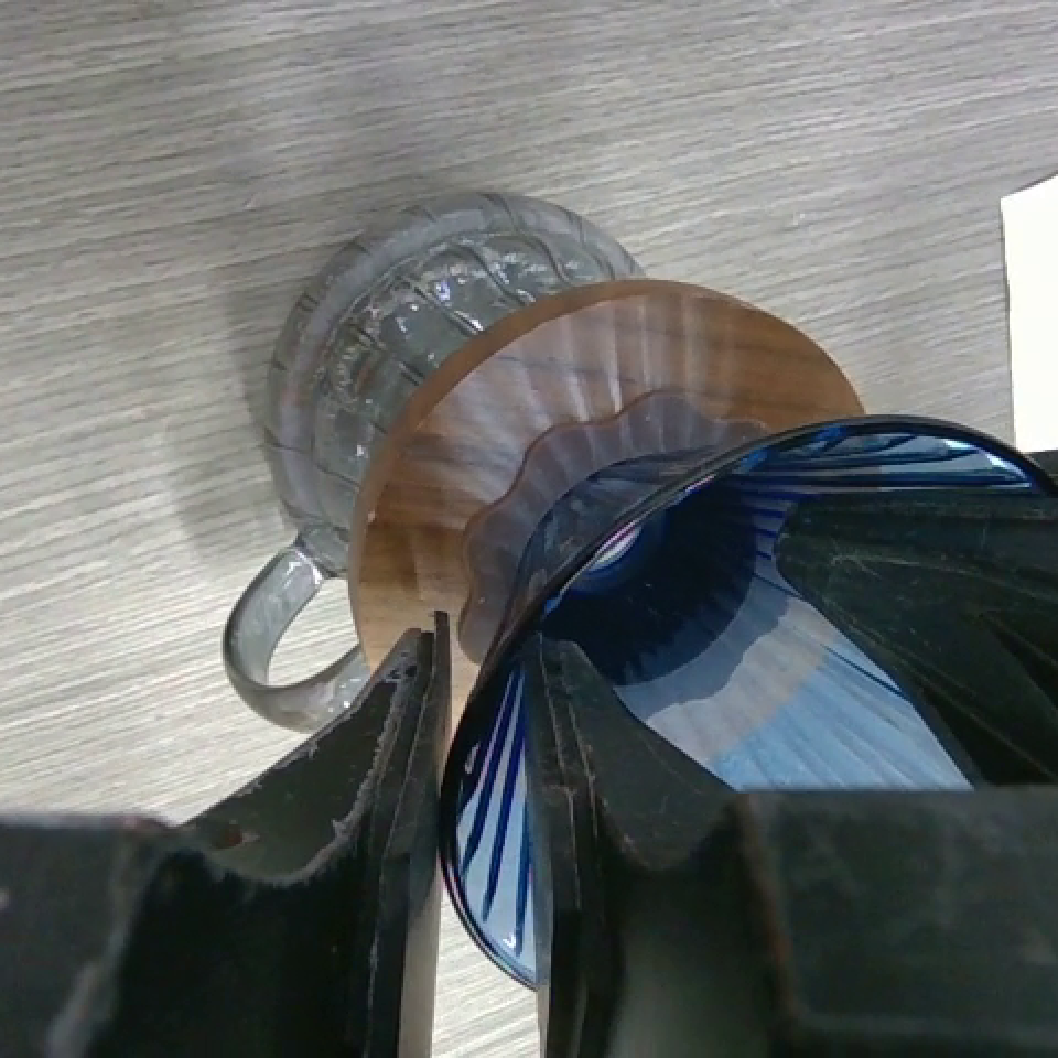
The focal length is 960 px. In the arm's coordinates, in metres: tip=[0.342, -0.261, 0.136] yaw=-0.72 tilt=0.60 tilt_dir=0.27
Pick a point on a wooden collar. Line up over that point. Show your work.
Wooden collar: at (503, 441)
Going straight down, the gripper lands at: (482, 636)
Offset right in the picture ≈ 0.008 m
Offset up in the picture ≈ 0.029 m
Picture right, in the arm's axes = (cos(yaw), sin(yaw)) = (cos(-0.72), sin(-0.72)) = (0.752, -0.659)
Picture up, in the arm's axes = (-sin(yaw), cos(yaw)) = (0.659, 0.752)
Move = offset right × picture right + offset up × picture up = 0.008 × (0.752, -0.659) + 0.029 × (0.659, 0.752) = (0.025, 0.017) m
New position = tip + move = (0.342, -0.261) + (0.025, 0.017) = (0.367, -0.244) m
Distance to move = √(0.025² + 0.017²) = 0.030 m
Already lined up (within 0.02 m)? 0.030 ≥ 0.02, so no
